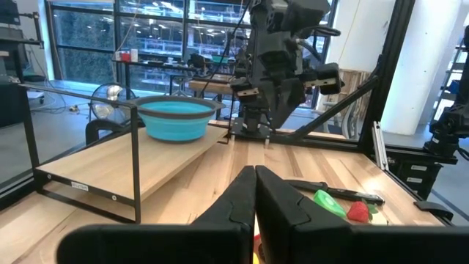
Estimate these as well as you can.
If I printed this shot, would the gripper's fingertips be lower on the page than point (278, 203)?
No
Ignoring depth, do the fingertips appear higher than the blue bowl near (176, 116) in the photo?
No
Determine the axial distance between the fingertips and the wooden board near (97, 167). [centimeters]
Around 27.4 cm
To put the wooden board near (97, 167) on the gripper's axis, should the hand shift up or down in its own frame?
Down
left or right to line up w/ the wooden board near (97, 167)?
Left
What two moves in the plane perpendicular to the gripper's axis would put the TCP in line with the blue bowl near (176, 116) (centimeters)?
Left by 13.7 cm and down by 8.0 cm
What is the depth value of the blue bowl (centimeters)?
Around 50.4 cm
